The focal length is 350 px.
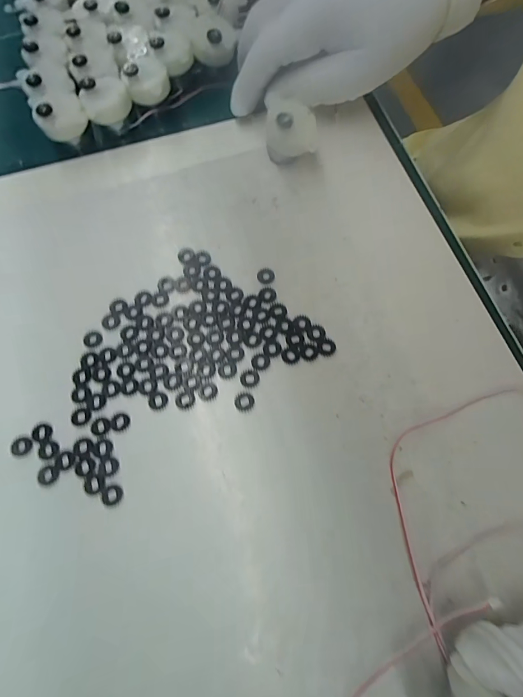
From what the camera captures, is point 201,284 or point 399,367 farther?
point 201,284

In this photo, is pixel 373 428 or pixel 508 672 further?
pixel 373 428

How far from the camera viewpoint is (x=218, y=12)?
259 mm

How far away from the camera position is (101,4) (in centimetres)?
27.0

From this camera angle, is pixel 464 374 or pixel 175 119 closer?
pixel 464 374

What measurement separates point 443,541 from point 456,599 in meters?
0.023

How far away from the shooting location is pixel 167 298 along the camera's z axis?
0.707 feet

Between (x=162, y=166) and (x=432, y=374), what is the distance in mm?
225

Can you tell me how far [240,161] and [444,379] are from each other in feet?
0.645

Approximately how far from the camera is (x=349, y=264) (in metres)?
0.216

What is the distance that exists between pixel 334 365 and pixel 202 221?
12.8cm

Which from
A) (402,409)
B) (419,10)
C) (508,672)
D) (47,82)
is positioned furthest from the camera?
(47,82)

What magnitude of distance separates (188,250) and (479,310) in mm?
180

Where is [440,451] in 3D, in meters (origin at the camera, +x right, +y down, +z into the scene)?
(0.091, 0.052, 0.179)

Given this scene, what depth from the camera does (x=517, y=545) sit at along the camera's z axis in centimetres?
16.6

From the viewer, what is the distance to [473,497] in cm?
17.2

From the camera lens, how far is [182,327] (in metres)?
0.209

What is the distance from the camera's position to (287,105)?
22.6 cm

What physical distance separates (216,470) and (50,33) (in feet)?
1.100

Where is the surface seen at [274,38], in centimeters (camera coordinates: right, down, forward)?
(0.8, -19.3, 21.8)

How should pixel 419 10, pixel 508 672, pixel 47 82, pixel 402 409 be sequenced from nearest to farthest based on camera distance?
pixel 508 672 < pixel 402 409 < pixel 419 10 < pixel 47 82

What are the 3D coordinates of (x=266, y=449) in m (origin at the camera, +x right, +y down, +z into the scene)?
(0.003, 0.053, 0.184)

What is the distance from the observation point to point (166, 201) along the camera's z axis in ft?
0.788
